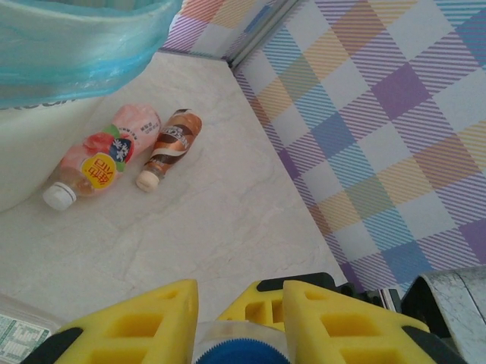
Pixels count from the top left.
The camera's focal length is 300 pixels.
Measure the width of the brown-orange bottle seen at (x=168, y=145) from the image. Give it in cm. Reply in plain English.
The width of the brown-orange bottle seen at (x=168, y=145) is 4.7 cm.
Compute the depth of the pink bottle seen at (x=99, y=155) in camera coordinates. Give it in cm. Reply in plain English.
The distance between the lens and the pink bottle seen at (x=99, y=155) is 36.9 cm.
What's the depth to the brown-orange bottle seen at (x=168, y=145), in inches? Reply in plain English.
The camera sees the brown-orange bottle seen at (x=168, y=145) at a depth of 18.8 in.
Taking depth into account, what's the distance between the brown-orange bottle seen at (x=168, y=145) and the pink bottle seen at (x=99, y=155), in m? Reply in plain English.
The direct distance between the brown-orange bottle seen at (x=168, y=145) and the pink bottle seen at (x=99, y=155) works out to 0.127 m.
